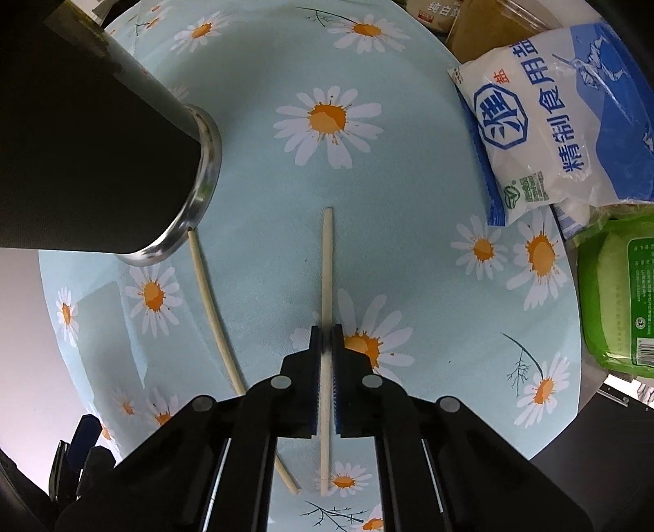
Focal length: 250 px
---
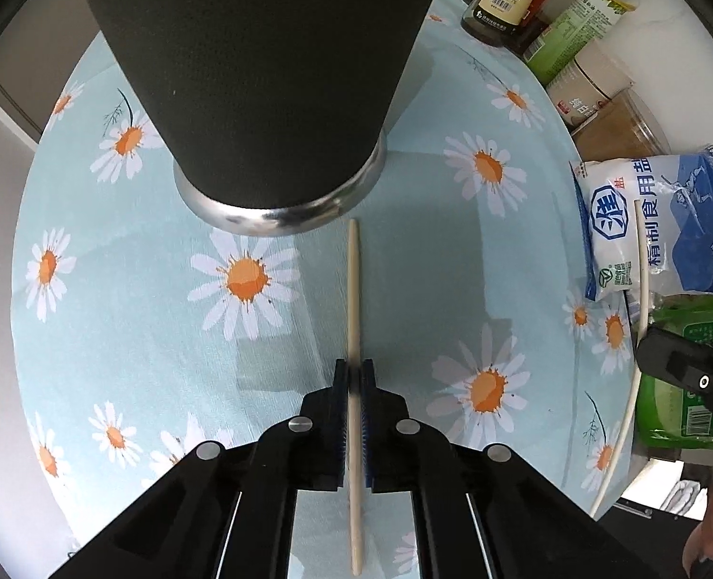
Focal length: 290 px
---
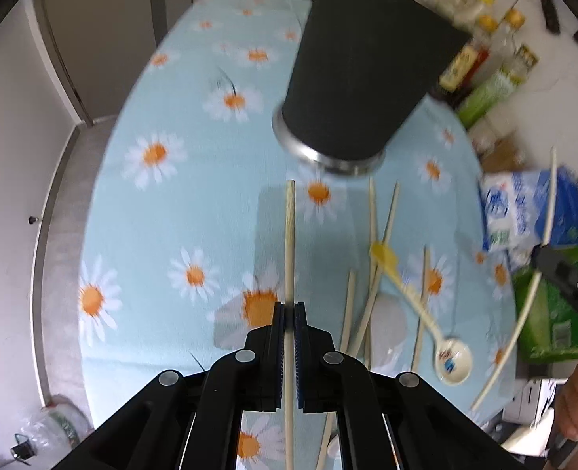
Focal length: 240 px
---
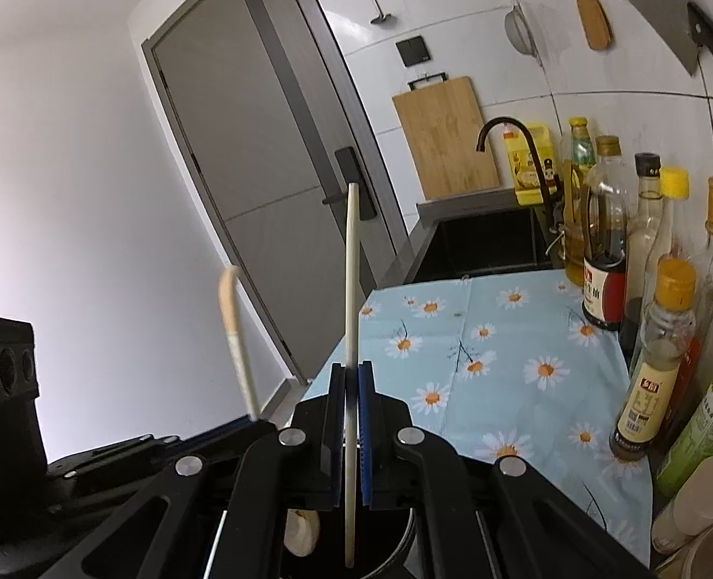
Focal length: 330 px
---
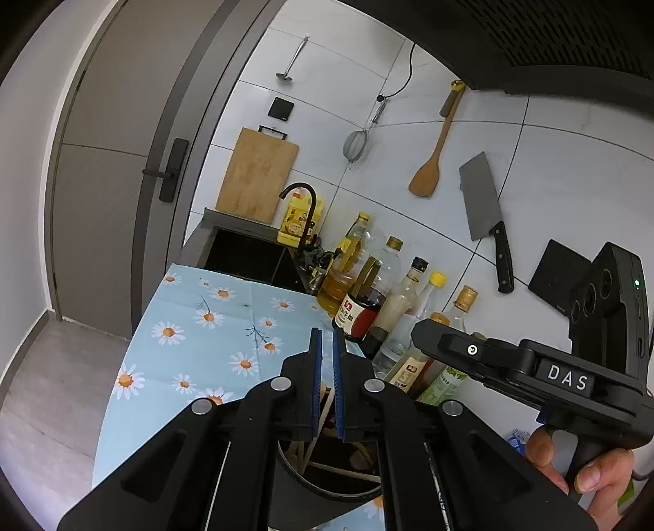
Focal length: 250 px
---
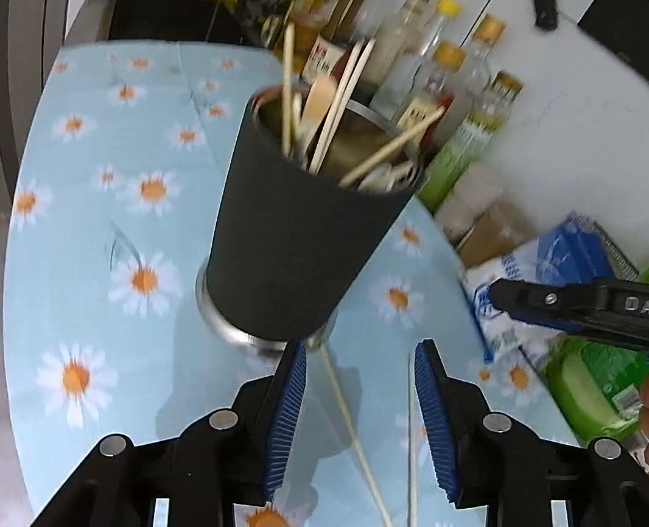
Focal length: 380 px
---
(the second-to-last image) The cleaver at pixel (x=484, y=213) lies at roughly 40.0 centimetres from the camera.
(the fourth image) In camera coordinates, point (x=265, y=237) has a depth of 145.4 centimetres.
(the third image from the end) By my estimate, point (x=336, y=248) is 134.5 centimetres from the camera.
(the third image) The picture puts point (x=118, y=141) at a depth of 18.5 centimetres.
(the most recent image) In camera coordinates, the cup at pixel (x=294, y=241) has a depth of 19.4 centimetres.
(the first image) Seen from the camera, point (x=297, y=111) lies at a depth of 12.7 centimetres.
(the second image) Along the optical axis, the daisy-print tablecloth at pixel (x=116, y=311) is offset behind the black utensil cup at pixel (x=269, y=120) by 4.4 centimetres.
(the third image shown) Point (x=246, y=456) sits 12.1 centimetres from the camera.
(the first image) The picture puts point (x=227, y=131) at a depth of 13.1 centimetres.
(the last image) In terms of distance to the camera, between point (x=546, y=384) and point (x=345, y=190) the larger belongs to point (x=546, y=384).
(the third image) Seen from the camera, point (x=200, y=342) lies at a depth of 14.7 centimetres.
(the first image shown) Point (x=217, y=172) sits 13.1 centimetres from the camera.
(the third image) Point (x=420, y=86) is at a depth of 12.3 centimetres.
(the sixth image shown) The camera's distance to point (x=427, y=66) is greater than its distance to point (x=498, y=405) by 6.1 centimetres.
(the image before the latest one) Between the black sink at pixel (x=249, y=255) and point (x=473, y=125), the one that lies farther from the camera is the black sink at pixel (x=249, y=255).
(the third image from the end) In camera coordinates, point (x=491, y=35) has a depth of 68.7 centimetres.
